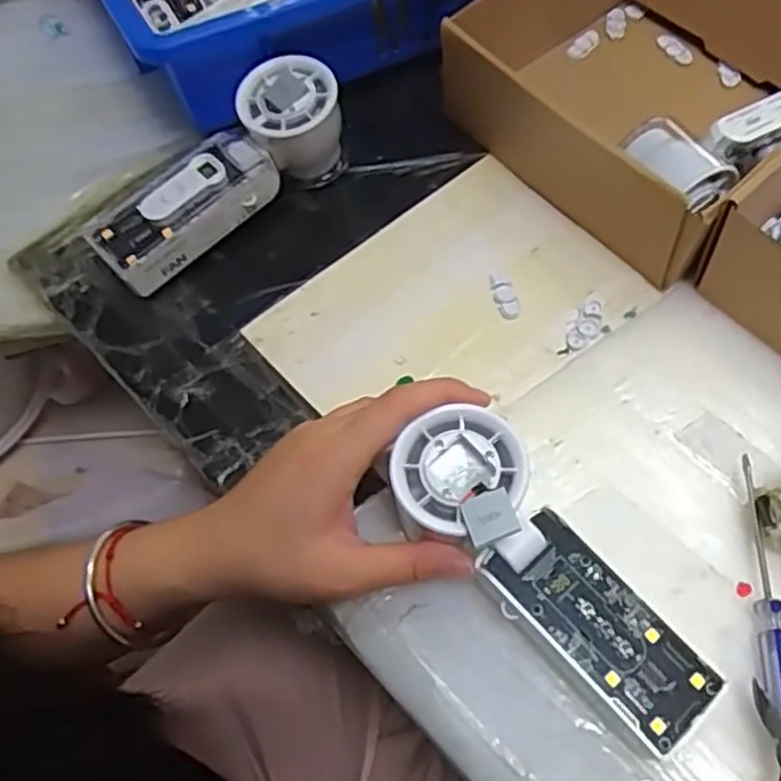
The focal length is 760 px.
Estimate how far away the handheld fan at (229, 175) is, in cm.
44.0
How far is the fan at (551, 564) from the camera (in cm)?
31.3
